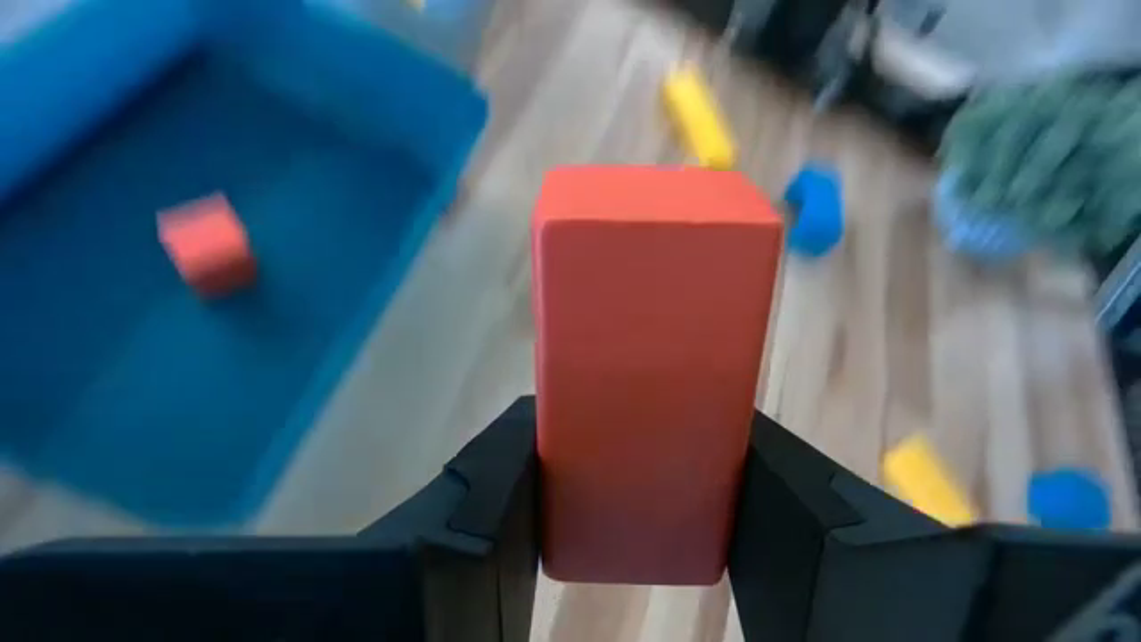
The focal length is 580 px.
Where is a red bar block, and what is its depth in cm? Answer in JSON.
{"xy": [655, 238], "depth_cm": 7.1}
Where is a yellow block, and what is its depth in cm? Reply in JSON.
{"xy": [690, 104], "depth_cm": 45.8}
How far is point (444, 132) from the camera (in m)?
0.343
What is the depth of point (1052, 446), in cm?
43.2
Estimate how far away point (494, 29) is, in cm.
44.5
